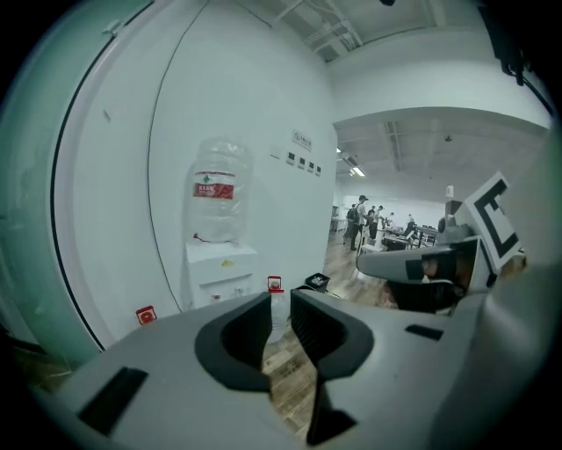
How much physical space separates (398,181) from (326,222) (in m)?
5.298

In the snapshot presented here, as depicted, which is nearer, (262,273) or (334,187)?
(262,273)

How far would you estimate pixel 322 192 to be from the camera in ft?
4.440

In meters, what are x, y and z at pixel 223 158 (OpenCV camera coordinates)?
(-0.220, -0.257, 0.456)

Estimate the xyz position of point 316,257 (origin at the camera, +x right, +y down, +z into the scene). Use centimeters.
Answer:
(41.7, 37.0, 148.6)

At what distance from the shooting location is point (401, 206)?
4094mm

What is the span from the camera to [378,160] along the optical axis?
13.680 ft

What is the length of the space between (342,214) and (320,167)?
4.102 m

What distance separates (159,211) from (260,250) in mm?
657

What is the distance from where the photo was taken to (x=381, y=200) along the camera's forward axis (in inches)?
180.53

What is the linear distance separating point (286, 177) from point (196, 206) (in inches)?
27.77

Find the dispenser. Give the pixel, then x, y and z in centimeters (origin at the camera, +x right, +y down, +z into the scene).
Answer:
(219, 274), at (-24.1, 19.7, 48.3)

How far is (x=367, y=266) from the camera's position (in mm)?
123

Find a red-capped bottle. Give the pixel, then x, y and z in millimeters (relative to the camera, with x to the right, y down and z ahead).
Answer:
(276, 295), at (-31, 490, 856)

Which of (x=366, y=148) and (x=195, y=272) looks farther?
(x=366, y=148)

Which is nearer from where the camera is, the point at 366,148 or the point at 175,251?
the point at 175,251

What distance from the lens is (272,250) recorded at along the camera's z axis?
3.319 feet

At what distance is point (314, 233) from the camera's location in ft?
4.501

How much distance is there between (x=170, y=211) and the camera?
526 millimetres
